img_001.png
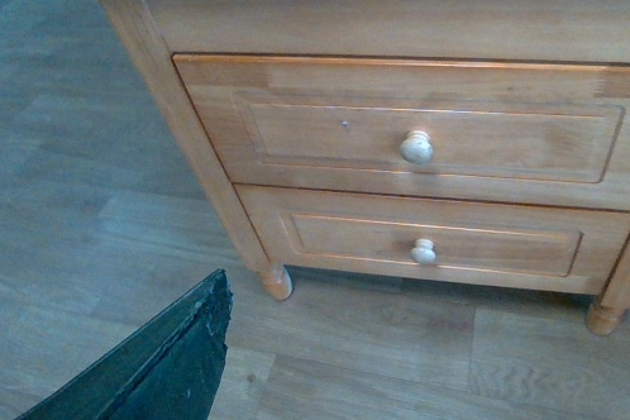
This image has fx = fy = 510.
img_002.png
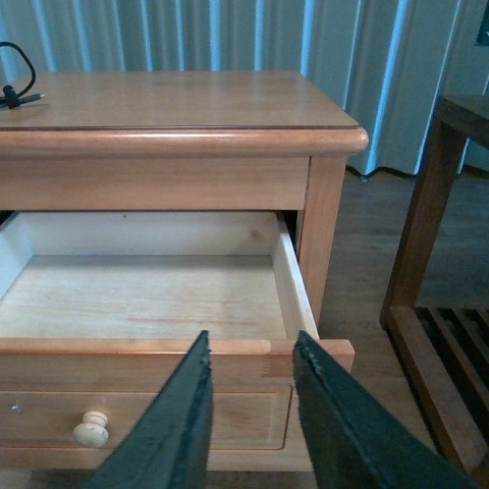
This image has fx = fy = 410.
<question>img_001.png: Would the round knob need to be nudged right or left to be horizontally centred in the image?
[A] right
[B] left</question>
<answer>B</answer>
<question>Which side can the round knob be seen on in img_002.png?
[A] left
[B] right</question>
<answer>A</answer>
